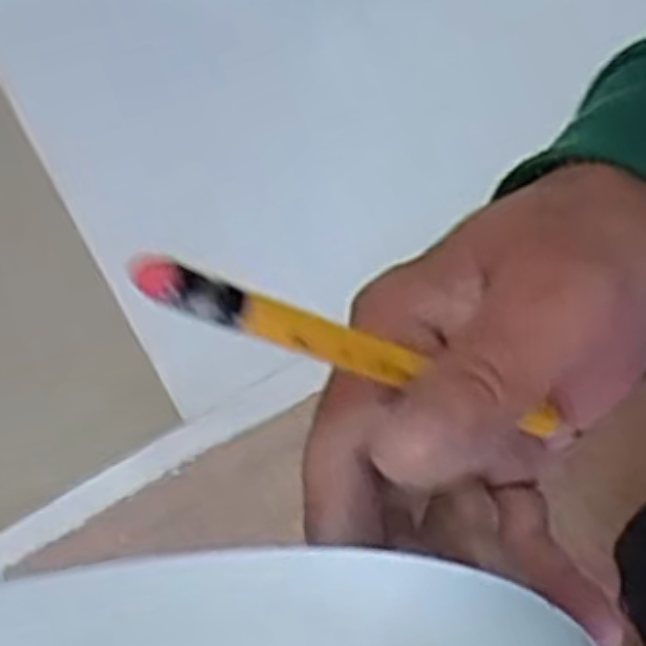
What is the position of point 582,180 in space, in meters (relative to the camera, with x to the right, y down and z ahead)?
(0.065, -0.036, 0.294)

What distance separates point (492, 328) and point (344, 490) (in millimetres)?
51

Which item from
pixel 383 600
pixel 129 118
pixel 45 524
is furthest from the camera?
pixel 129 118

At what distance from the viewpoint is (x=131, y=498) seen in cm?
52.1

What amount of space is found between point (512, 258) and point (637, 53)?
0.309 feet

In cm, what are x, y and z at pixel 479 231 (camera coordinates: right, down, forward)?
(3.8, -2.3, 28.7)

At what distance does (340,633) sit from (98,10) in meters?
0.529

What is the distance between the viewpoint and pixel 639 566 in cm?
50.3

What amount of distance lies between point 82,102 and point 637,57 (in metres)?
0.456

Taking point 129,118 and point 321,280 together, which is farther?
point 321,280

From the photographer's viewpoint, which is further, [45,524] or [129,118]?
[129,118]

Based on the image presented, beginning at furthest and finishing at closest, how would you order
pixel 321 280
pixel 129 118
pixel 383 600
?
pixel 321 280 > pixel 129 118 > pixel 383 600

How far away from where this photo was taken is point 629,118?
12.73 inches

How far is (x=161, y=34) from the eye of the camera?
68.8 centimetres

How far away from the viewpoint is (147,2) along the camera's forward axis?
0.675m

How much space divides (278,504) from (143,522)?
0.212 feet

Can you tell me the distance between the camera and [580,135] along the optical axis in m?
0.324

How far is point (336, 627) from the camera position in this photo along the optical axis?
23.1 centimetres

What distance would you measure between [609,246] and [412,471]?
0.071 meters

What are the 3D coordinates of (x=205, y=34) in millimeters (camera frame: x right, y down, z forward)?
(-73, -178, 701)

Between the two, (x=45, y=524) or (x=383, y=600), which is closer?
(x=383, y=600)

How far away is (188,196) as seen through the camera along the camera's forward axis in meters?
0.800

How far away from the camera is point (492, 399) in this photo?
0.837 feet
